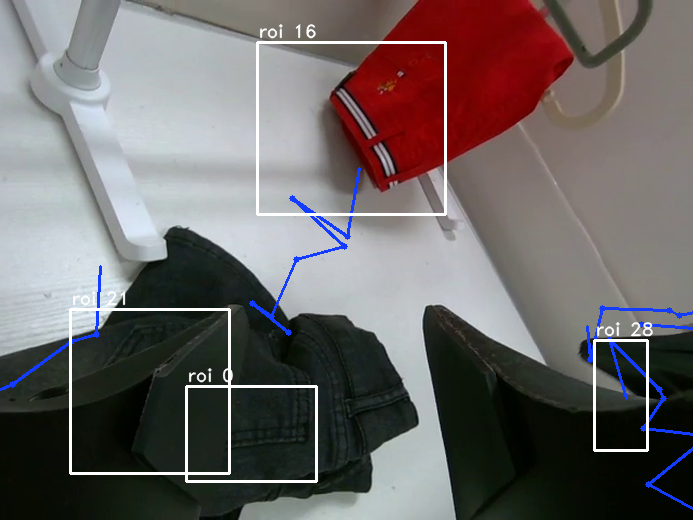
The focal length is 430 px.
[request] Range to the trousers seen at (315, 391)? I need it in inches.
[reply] 11.0 inches
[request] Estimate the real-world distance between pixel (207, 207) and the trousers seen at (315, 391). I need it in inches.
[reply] 9.4 inches
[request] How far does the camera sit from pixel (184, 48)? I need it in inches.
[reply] 20.3 inches
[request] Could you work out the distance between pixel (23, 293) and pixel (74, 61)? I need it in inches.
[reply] 7.8 inches
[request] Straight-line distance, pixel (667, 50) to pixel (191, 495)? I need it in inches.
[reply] 30.3 inches
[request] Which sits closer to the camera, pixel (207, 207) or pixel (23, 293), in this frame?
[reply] Pixel (23, 293)
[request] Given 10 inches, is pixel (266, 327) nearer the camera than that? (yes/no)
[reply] No
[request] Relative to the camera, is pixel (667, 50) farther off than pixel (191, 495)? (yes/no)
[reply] Yes
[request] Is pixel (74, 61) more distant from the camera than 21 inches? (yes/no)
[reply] No
